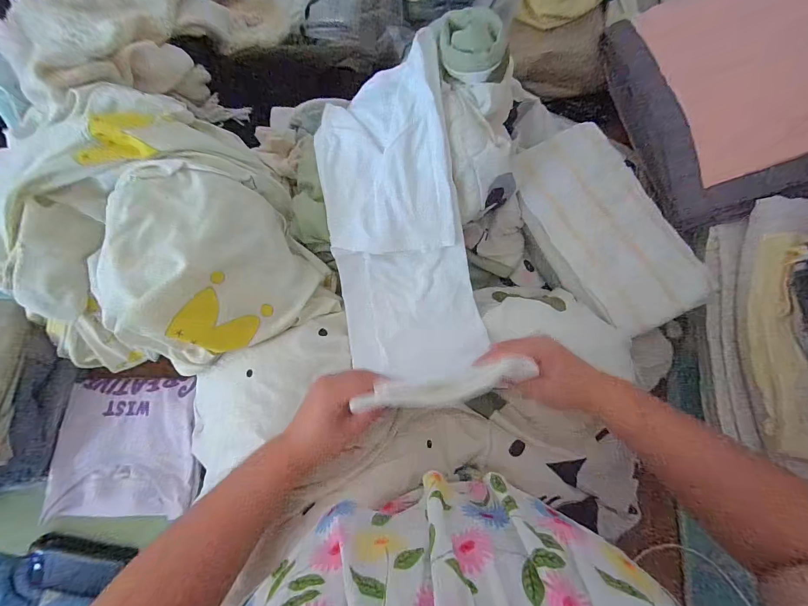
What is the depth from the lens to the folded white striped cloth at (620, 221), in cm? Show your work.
Edges: (536, 145), (667, 322)
Actual size parallel to the image plane ≈ 34.2 cm
Apparent size = sqrt((667 - 536)^2 + (322 - 145)^2) = 220 px
Focal length ≈ 340 px
Depth = focal length * actual size / apparent size = 340 * 34.2 / 220 = 52.9 cm
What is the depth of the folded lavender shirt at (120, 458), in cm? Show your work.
Edges: (47, 477), (200, 477)
Actual size parallel to the image plane ≈ 25.0 cm
Apparent size = 200 - 47 = 153 px
Depth = focal length * actual size / apparent size = 340 * 25.0 / 153 = 55.6 cm
